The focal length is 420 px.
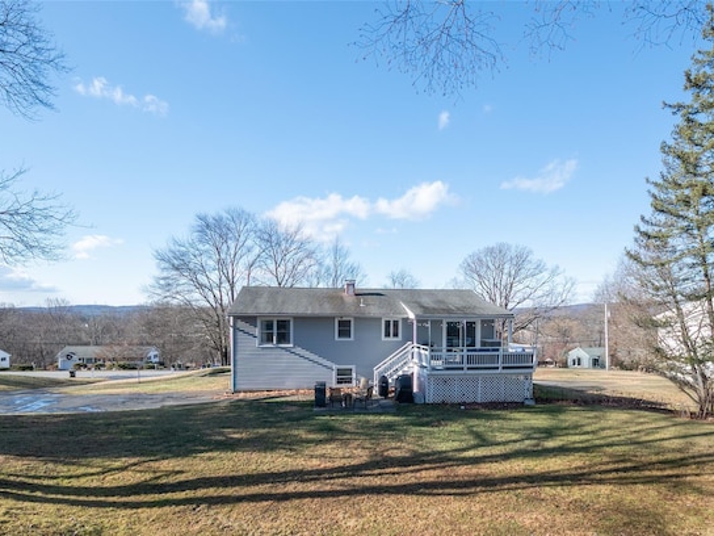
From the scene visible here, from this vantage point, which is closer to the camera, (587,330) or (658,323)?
(658,323)

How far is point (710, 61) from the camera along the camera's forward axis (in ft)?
38.8

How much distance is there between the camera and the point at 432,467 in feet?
25.1

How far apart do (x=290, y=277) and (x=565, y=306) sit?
28.8m

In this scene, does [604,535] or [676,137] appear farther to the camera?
[676,137]

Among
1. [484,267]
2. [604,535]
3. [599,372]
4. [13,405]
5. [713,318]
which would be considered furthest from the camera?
[484,267]

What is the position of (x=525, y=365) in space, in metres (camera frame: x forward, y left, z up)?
(16.54, -6.60, -3.84)

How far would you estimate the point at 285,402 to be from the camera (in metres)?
14.9

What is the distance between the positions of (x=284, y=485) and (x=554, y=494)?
13.8 feet

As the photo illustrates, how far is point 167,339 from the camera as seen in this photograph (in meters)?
46.0

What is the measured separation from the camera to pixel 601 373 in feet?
107

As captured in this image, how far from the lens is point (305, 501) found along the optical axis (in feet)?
20.1

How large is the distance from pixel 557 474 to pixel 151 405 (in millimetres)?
13983

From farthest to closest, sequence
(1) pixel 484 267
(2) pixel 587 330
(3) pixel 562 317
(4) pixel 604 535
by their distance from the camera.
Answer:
(2) pixel 587 330
(3) pixel 562 317
(1) pixel 484 267
(4) pixel 604 535

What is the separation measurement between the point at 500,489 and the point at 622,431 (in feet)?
19.2

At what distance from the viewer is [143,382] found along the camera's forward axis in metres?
28.3

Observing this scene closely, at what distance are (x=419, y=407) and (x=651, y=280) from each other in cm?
939

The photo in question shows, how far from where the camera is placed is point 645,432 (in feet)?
34.1

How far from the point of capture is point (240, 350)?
18.4 metres

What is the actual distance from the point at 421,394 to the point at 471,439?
6.55m

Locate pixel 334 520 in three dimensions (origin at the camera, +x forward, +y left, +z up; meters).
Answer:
(5.51, 0.31, -3.33)

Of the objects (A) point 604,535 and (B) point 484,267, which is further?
(B) point 484,267

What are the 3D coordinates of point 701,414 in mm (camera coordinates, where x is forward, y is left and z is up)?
(14781, -11965, -5091)
